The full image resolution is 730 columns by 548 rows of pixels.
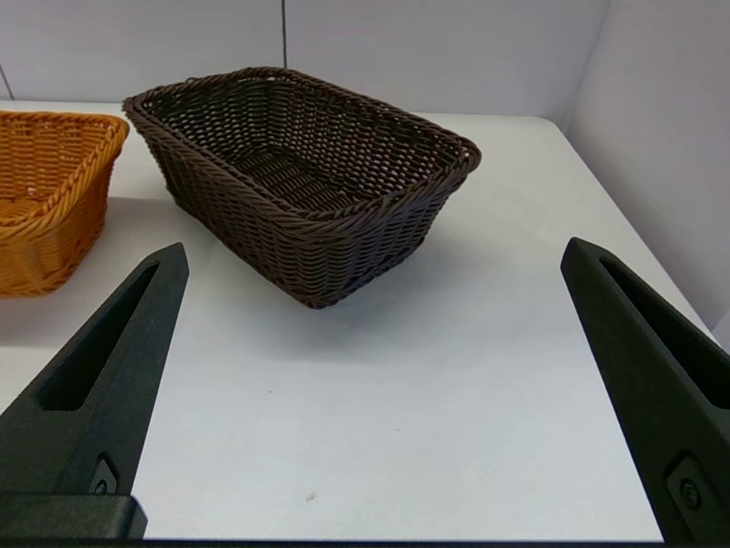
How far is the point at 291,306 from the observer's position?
1.205ft

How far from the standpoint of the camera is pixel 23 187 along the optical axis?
18.15 inches

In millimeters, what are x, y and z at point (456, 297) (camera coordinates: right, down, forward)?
(70, 18, 386)

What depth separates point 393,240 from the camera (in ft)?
1.24

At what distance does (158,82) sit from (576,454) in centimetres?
68.4

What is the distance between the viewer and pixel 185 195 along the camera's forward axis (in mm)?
432

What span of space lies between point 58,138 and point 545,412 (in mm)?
468

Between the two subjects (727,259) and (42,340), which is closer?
(42,340)

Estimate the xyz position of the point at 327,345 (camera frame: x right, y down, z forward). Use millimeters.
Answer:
(-26, 49, 336)

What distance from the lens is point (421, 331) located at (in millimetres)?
354

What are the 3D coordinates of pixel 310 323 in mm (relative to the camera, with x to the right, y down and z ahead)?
(-40, 36, 353)

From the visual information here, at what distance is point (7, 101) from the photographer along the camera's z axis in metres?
0.68

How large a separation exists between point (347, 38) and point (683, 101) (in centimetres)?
39.1

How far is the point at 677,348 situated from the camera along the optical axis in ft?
0.31

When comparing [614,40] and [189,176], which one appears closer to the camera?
[189,176]

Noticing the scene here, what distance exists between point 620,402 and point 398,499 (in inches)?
7.06

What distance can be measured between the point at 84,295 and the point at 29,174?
7.17 inches

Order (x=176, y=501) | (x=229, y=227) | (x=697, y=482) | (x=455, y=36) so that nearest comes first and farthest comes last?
1. (x=697, y=482)
2. (x=176, y=501)
3. (x=229, y=227)
4. (x=455, y=36)

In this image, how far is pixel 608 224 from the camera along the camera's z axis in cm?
48.6

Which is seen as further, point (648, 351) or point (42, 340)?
point (42, 340)

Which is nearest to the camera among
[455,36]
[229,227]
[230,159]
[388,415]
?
[388,415]

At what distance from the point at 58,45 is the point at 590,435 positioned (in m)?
0.77

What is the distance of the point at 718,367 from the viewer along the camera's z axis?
0.09 m
